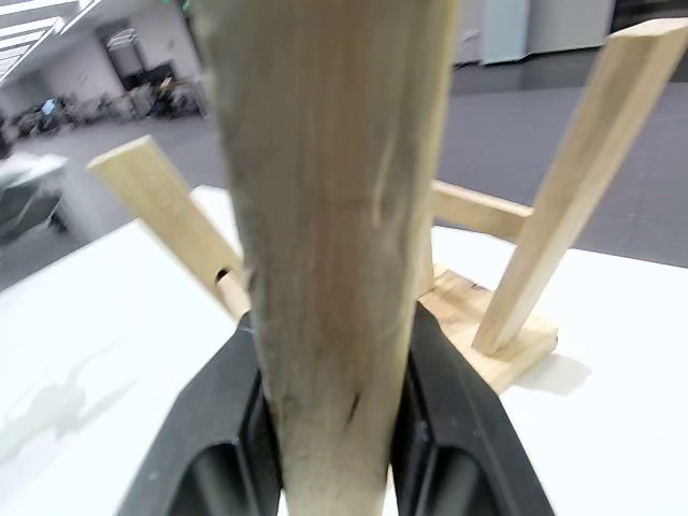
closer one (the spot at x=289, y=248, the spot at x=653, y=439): spot at x=289, y=248
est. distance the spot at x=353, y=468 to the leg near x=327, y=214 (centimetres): 5.2
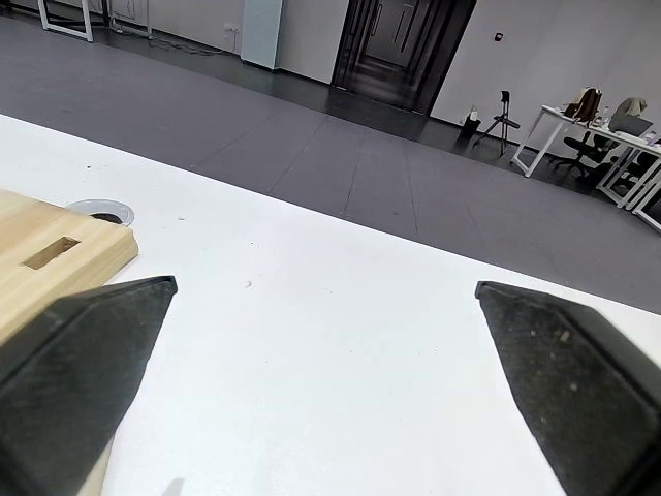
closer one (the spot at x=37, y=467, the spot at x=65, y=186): spot at x=37, y=467
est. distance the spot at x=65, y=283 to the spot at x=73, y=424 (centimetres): 18.4
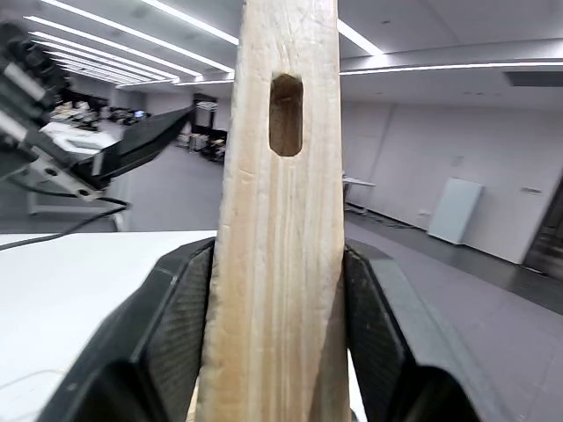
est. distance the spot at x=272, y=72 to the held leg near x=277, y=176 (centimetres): 3.8
